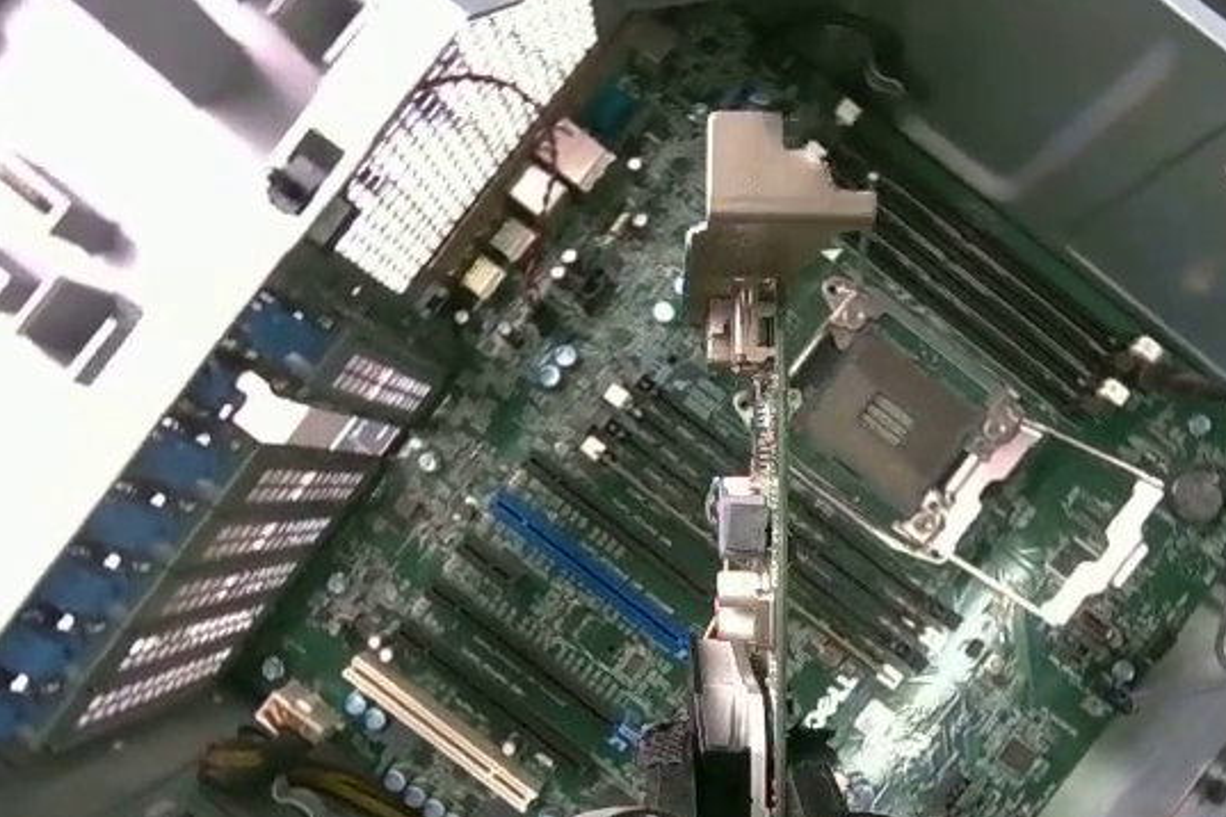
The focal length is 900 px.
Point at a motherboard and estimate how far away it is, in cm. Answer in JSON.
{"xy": [494, 628], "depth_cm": 34.6}
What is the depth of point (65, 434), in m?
0.197
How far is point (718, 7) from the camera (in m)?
0.348
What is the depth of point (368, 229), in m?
0.257
